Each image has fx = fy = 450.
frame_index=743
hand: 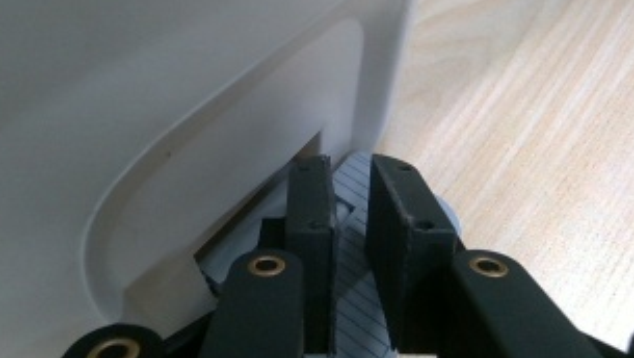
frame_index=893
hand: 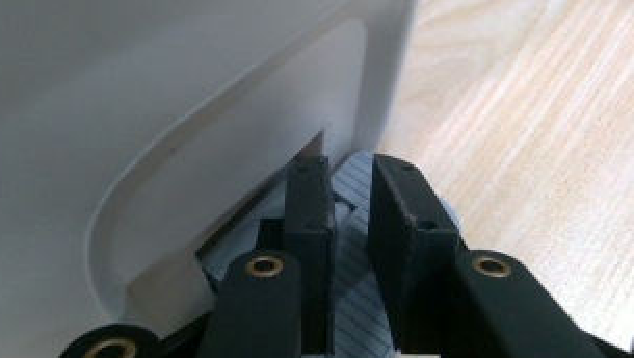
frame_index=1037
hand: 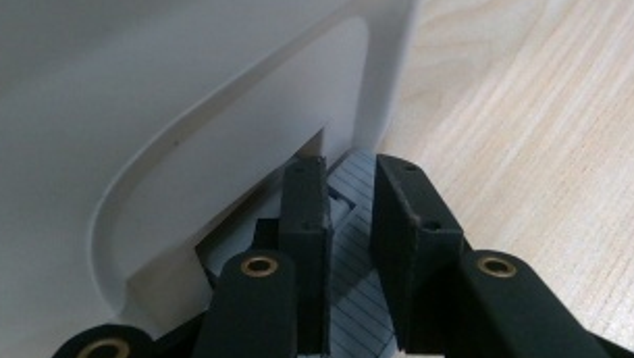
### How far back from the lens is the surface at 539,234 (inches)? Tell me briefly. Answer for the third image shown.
Roughly 5.0 inches from the viewpoint.

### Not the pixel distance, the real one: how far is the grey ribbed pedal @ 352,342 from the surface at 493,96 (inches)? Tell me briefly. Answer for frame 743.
Just about 4.1 inches.

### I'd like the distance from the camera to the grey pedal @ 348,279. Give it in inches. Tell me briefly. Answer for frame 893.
Around 3.8 inches.

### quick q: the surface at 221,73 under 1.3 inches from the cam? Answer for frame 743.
no

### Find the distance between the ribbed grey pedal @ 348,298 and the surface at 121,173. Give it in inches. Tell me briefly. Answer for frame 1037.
Just about 2.1 inches.

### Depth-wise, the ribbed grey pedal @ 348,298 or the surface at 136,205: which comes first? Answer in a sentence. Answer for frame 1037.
The nearer one is the surface at 136,205.

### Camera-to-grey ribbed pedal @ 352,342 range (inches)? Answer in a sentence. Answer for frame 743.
It's roughly 3.5 inches from the lens.

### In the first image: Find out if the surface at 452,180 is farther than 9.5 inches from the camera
no

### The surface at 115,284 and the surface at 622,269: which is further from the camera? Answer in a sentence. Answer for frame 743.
The more distant is the surface at 622,269.

